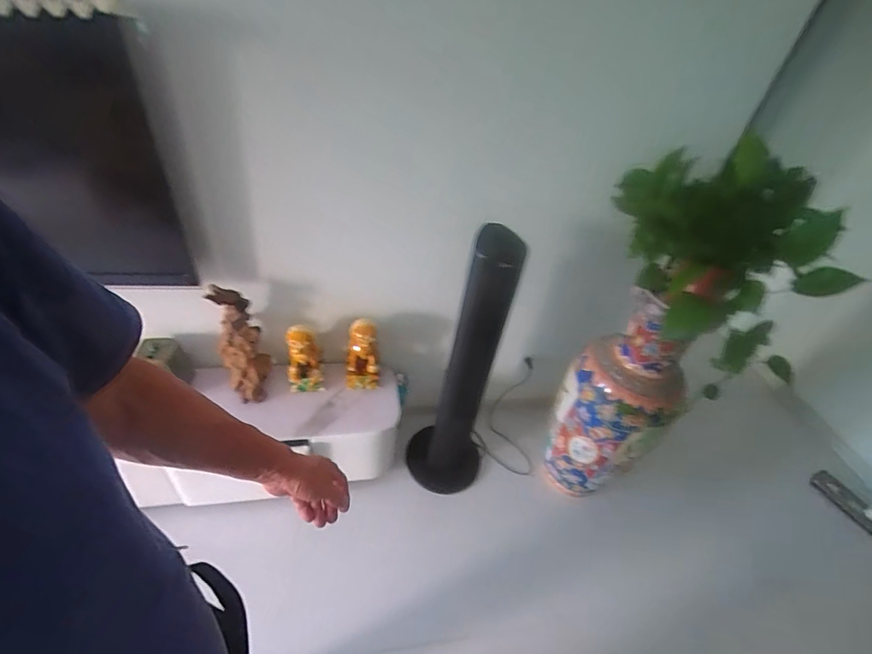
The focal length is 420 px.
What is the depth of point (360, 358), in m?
1.368
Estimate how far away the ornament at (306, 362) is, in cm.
135.9
